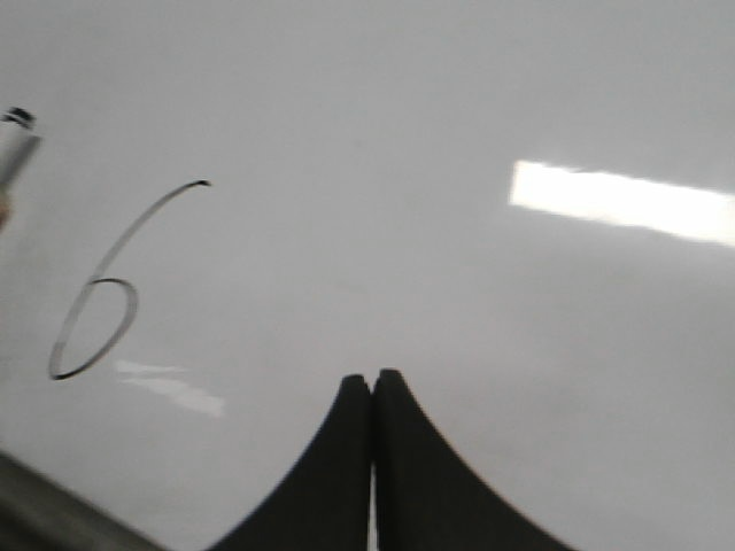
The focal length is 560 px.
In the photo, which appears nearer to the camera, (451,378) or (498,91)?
(451,378)

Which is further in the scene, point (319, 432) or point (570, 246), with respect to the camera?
point (570, 246)

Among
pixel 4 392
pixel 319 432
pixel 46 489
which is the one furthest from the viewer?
pixel 4 392

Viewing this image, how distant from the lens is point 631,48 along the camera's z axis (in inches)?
10.79

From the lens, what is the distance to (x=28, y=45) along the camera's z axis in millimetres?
440

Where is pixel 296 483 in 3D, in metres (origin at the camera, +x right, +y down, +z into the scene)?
(-0.010, 0.030, 0.076)

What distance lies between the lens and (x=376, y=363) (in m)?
0.25

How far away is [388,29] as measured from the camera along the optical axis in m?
0.33

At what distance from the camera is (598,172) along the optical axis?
0.26 metres

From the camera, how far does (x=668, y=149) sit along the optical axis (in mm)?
250

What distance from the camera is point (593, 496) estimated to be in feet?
0.69

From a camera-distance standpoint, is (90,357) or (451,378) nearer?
(451,378)

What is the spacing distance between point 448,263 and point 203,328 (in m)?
0.13

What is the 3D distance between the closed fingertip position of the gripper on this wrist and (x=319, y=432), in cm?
2.9

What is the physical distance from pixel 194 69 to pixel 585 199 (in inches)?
10.06

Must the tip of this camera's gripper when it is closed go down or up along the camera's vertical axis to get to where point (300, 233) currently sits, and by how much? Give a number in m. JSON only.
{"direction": "up", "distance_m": 0.047}

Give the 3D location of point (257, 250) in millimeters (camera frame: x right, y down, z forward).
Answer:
(-60, -7, 294)

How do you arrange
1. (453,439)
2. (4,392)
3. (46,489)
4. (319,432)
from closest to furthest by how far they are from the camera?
(319,432) → (453,439) → (46,489) → (4,392)

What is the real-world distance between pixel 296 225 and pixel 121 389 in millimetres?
122

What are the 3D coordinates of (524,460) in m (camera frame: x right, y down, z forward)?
(0.059, 0.077, 0.220)

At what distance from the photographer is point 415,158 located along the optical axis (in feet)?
0.94

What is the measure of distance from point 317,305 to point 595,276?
0.13 meters

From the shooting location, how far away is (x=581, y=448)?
0.712 ft

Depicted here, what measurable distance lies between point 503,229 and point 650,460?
109 mm

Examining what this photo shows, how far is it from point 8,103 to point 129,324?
23.7cm

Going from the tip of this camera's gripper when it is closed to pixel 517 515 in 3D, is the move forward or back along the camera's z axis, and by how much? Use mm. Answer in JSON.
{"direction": "back", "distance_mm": 50}

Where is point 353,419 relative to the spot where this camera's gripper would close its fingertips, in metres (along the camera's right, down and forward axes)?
(-0.004, -0.006, -0.024)
